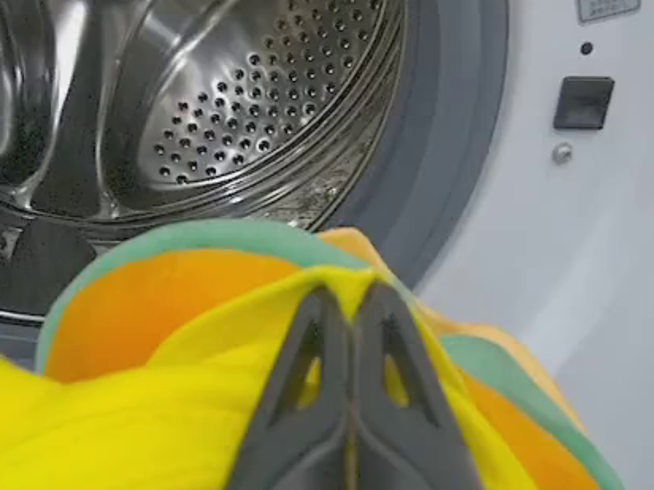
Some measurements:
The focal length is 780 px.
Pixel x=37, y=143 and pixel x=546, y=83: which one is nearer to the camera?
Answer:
Pixel x=546, y=83
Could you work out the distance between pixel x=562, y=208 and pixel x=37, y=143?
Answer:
49.6 cm
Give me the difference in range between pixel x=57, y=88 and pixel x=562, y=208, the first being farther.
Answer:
32.2 cm
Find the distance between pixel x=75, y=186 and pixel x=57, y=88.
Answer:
8.8 cm
